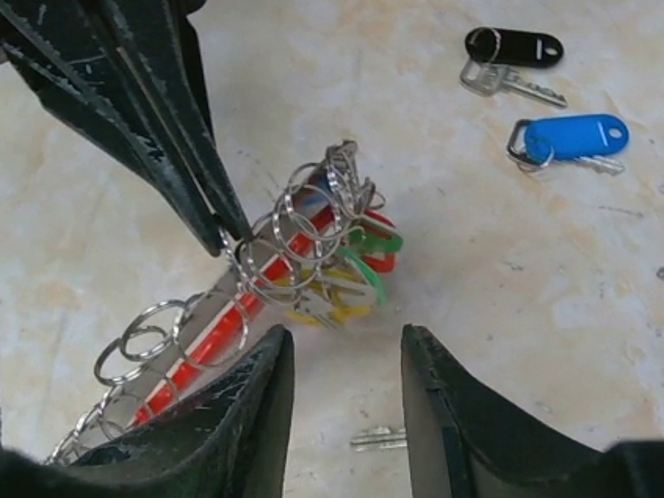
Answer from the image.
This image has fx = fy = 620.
To line up with the gripper, the silver key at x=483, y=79 must be moved to the left in this image.
Compared with the blue tag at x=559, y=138, the jaws are further to the left in the image.
